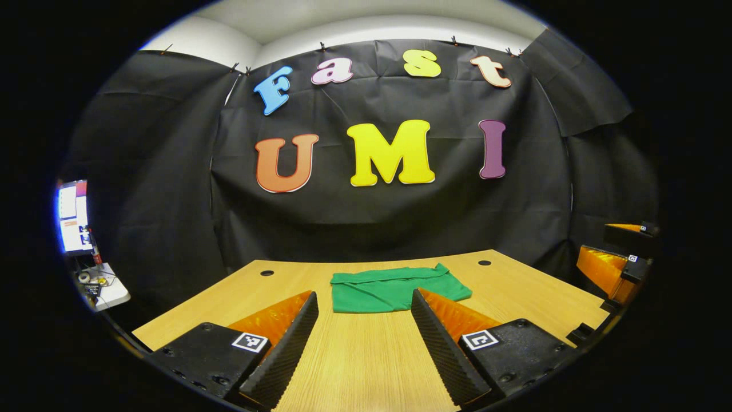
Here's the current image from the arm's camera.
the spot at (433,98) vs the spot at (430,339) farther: The spot at (433,98)
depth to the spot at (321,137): 69 cm
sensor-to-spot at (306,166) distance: 71 cm
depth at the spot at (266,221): 73 cm
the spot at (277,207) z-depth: 71 cm
